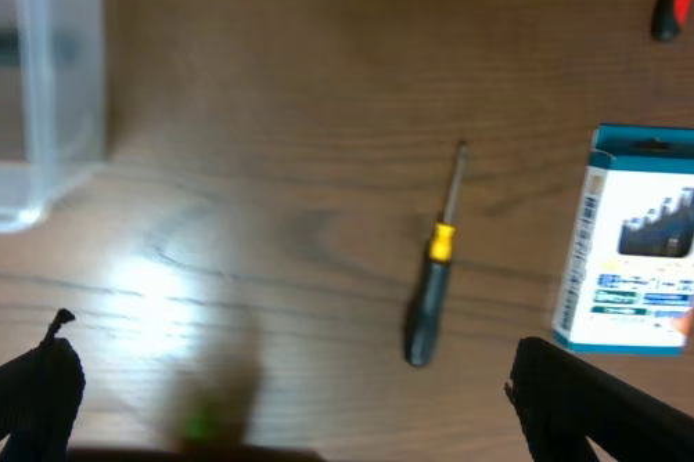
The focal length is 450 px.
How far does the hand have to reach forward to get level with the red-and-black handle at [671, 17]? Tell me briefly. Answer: Close to 8.3 in.
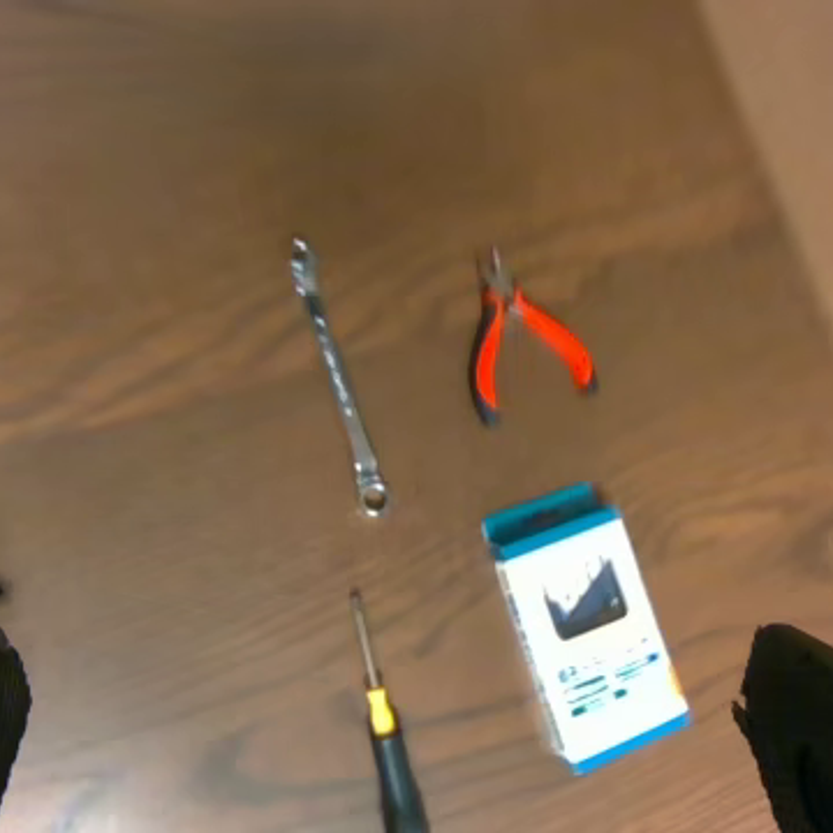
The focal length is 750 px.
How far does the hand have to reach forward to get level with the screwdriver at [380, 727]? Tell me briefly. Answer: Close to 9.1 in.
